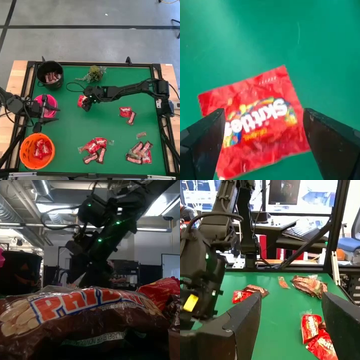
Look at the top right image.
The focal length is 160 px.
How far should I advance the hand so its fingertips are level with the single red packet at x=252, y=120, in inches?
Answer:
In the pointing direction, the distance still to close between the jaws and the single red packet at x=252, y=120 is 1.0 inches.
